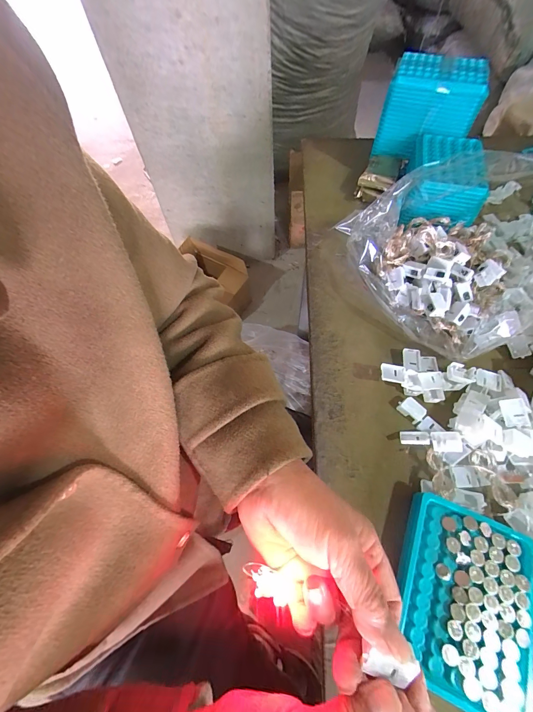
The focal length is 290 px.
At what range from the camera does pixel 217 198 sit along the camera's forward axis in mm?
1060

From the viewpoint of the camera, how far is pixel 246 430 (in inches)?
8.31

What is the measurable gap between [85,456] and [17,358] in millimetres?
76

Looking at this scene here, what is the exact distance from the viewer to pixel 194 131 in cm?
84.2

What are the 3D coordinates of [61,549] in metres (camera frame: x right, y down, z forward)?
(-0.117, 0.110, 0.168)

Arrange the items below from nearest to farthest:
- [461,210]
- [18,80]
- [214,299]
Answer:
[18,80] → [214,299] → [461,210]

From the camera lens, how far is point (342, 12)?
0.726 m

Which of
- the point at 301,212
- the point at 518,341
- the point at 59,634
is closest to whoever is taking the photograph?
the point at 59,634

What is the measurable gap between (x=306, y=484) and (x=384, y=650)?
0.287 feet

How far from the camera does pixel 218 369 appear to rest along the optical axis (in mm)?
242

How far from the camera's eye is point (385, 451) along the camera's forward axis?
311mm

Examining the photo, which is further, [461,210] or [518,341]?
[461,210]

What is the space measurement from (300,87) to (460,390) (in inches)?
47.32

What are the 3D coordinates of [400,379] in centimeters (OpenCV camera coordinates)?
(14.4, 2.6, 31.7)

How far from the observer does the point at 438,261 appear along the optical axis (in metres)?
0.350

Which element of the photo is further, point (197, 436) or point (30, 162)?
point (197, 436)

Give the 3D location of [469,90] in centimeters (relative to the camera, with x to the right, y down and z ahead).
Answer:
(26.4, -34.3, 38.2)

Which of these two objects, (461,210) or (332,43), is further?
(332,43)

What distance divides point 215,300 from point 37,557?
0.718ft

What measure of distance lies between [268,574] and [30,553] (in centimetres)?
13.2

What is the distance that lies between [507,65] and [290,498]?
6.457ft

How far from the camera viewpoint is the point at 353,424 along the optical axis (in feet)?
1.067

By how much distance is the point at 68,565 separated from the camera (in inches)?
6.73
